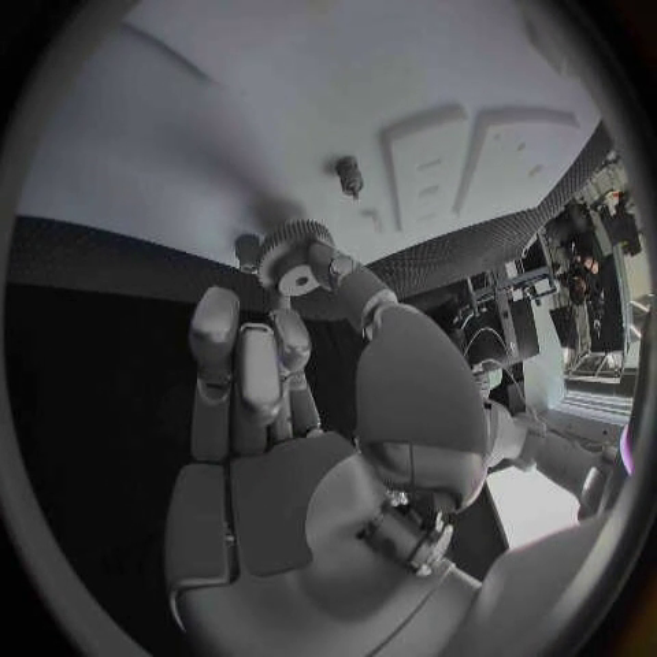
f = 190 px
Prompt: So how far away from us is pixel column 296, row 185 in this picture (inches)?
Response: 4.1 inches

Prompt: Say the depth of the short peg at column 349, row 170. Give it in inches.
Response: 3.6 inches

Prompt: Pixel column 394, row 185 — depth (inches)?
Response: 4.3 inches

Prompt: Who's farther from the camera here, pixel column 448, row 296 or pixel column 177, row 184?
Response: pixel column 448, row 296

Prompt: Estimate the distance from the camera to pixel column 403, row 271. Give it in inches.
Response: 12.6 inches

Prompt: Estimate how far from the lens pixel column 375, row 247 is. Give it in inches.
Response: 8.3 inches

